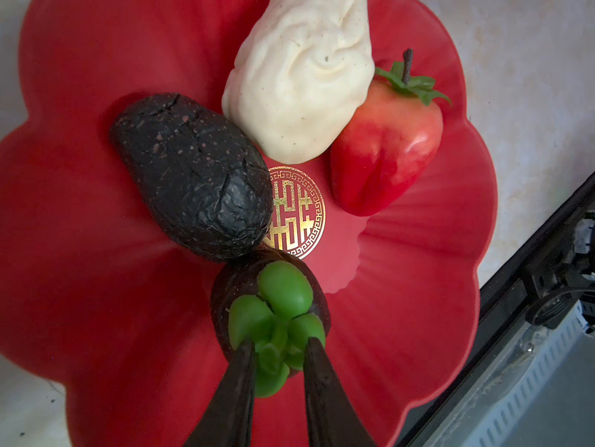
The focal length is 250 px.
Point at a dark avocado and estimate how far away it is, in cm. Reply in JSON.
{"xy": [197, 168], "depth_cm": 9.7}
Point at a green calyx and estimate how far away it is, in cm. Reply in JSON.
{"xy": [269, 317], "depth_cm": 9.7}
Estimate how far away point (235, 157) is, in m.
0.103
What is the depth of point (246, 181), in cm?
10.4
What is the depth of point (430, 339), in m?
0.157
